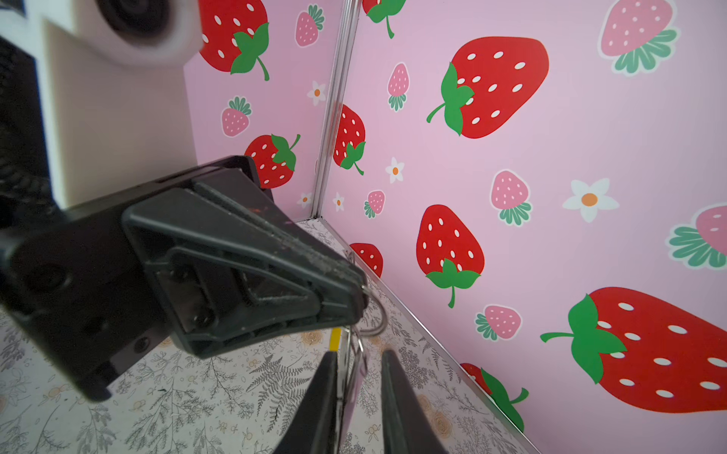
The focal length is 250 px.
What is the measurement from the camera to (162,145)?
108 mm

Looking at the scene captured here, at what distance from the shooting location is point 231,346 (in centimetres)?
10.3

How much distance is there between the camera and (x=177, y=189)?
95 mm

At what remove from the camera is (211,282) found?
0.329ft

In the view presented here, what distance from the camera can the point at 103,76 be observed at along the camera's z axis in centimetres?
8.1

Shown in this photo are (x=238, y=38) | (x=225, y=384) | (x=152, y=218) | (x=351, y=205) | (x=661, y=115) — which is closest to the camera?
(x=152, y=218)

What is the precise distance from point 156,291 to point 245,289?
0.03 m

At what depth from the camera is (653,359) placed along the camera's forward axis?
0.36m

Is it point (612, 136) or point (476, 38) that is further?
point (476, 38)

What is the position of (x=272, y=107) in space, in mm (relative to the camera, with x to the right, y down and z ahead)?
(-238, -292, 695)

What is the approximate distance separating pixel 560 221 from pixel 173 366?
69.7cm

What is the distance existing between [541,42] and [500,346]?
525 mm

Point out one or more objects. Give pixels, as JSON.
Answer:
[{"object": "keyring", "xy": [363, 357]}]

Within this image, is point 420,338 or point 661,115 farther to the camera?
point 420,338

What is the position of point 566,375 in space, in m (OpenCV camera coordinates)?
(0.363, 0.253, 0.446)

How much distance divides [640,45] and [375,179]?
0.52 meters

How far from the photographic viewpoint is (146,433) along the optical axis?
36.3cm

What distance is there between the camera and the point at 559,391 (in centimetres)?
45.6
